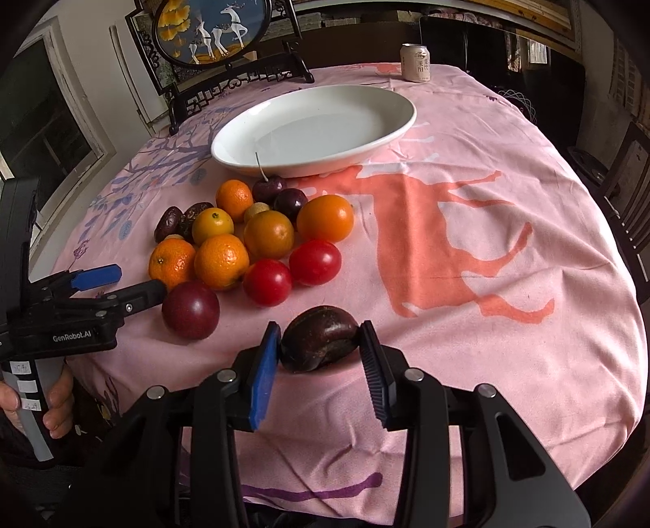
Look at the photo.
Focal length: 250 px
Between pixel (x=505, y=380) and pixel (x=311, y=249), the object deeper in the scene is pixel (x=311, y=249).
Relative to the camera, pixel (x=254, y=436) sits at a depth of 104 millimetres.
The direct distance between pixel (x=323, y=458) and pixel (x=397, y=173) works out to 226 millimetres.
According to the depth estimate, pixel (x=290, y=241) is 171 millimetres from the camera.
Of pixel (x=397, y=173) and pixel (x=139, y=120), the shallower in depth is pixel (x=397, y=173).
